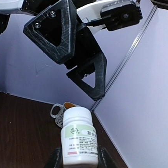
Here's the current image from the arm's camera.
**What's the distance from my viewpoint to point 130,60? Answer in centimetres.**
89.2 cm.

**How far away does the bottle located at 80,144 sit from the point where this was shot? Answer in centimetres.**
8.2 cm.

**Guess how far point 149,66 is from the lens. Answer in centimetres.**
75.0 cm.

